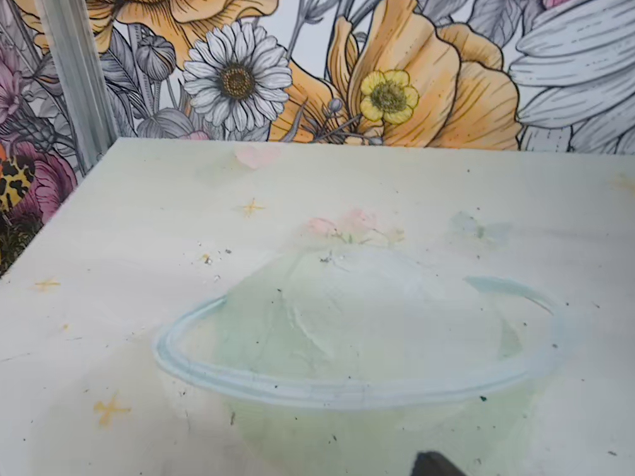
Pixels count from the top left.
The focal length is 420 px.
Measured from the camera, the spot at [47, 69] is 424 mm away.
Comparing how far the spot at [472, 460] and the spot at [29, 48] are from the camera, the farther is the spot at [29, 48].
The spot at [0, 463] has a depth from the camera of 213 mm.
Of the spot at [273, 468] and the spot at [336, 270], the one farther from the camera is the spot at [336, 270].
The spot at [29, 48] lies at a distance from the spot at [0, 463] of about 383 mm.
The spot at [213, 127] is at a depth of 525 mm.
